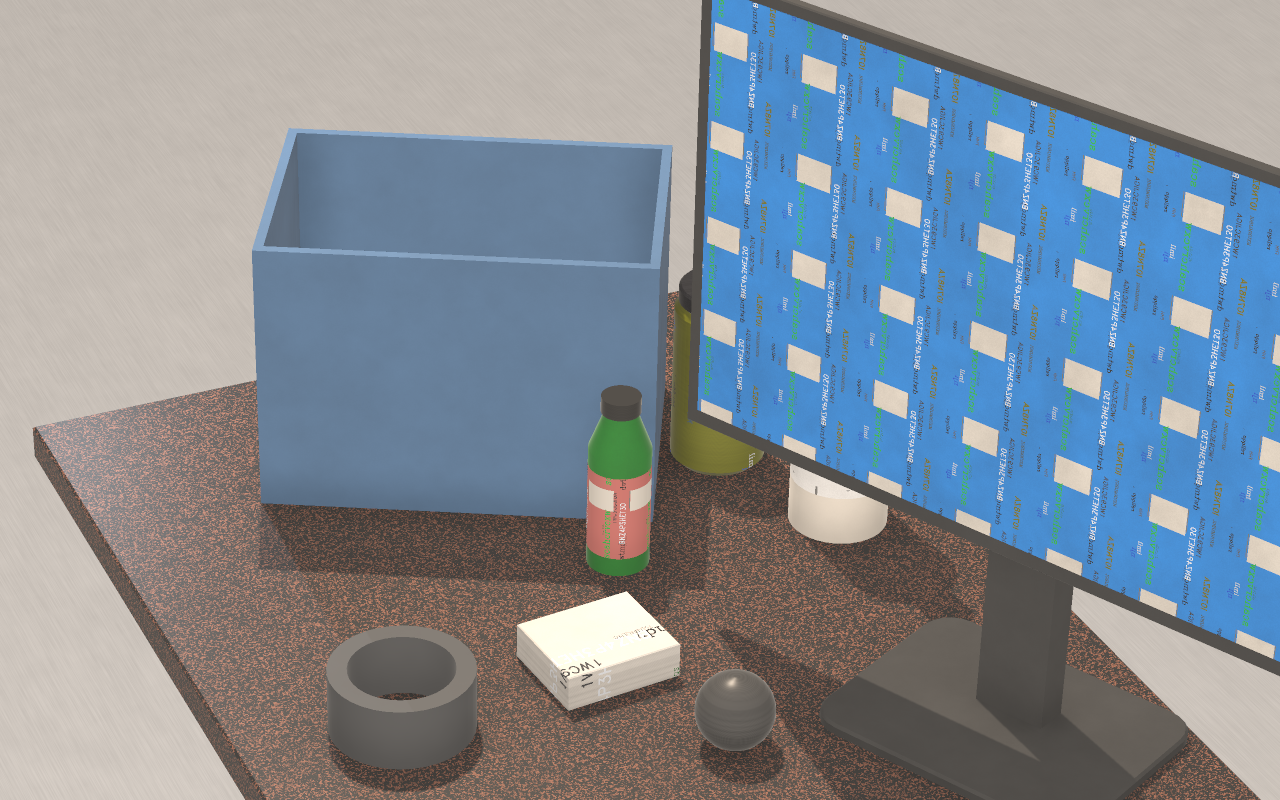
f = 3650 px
how far away is the spot at (1019, 578) from the camera in this shot
Measure in m. Just the number.

2.50

Camera-to-box @ (598, 650) range? Measure in m. Just the number.

2.58

What's the range from the camera to the spot at (608, 461)? Measure in m. Just the number.

2.67

What depth would a depth sensor at the camera report for the bottle @ (619, 486)? Measure in m. Just the number.

2.67

in the picture how much farther away the spot at (457, 111) is than the spot at (675, 395)
Measure in m. Just the number.

2.24

What's the camera's distance to the ball @ (735, 710)? Measure in m. Just the number.

2.50

For this photo, is the spot at (425, 126) or the spot at (595, 491) closer to the camera?

spot at (595, 491)

